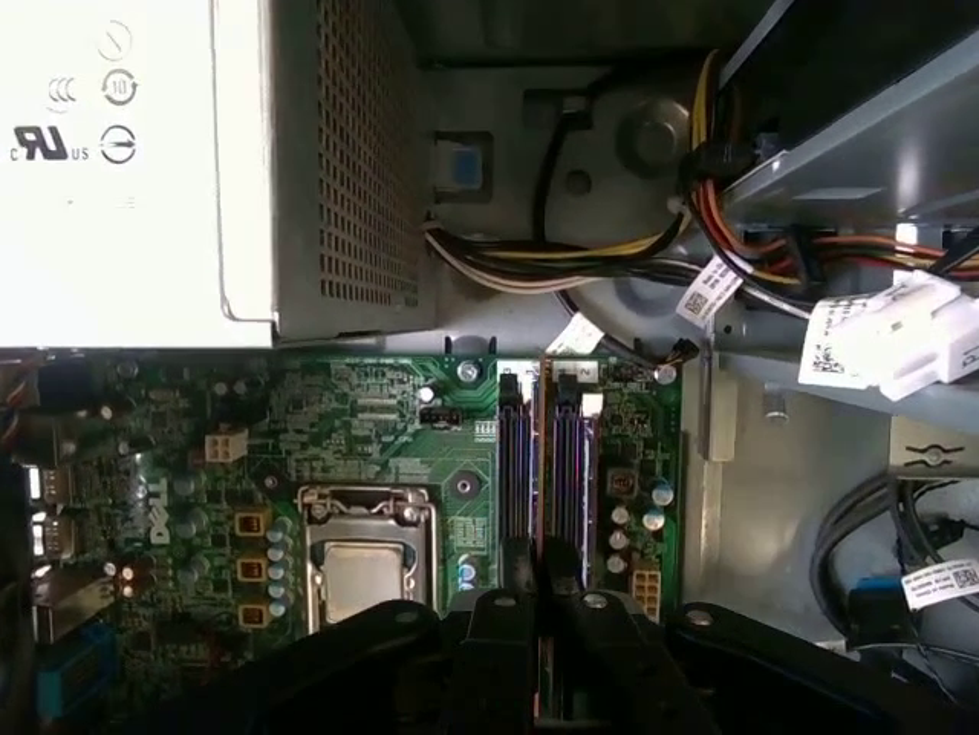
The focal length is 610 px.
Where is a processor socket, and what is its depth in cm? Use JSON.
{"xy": [372, 536], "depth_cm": 22.8}
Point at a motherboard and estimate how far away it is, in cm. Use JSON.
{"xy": [233, 504], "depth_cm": 23.4}
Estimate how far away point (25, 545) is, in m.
0.187
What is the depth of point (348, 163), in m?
0.117
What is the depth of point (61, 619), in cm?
22.8
